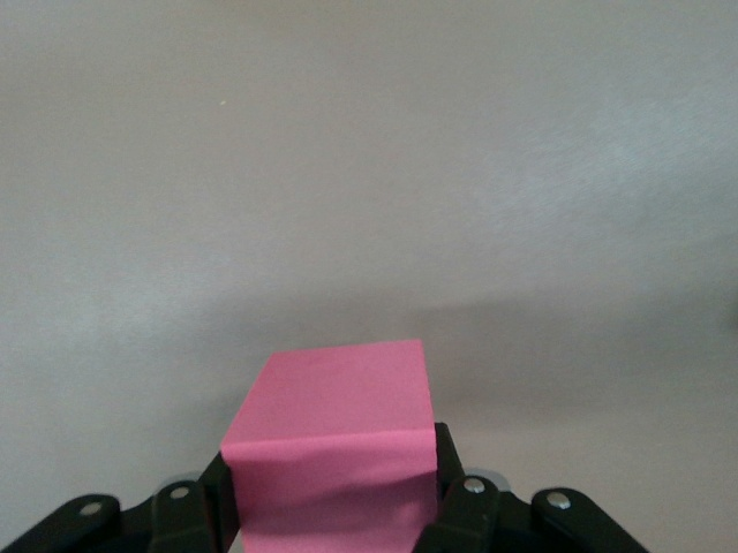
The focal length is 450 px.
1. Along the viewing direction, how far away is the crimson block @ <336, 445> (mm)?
111mm
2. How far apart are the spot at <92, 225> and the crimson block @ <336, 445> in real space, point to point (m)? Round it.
0.25m
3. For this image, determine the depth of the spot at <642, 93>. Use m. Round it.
0.24m
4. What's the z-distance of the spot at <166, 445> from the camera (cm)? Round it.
28cm
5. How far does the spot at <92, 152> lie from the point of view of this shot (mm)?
278mm
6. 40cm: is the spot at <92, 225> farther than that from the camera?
No
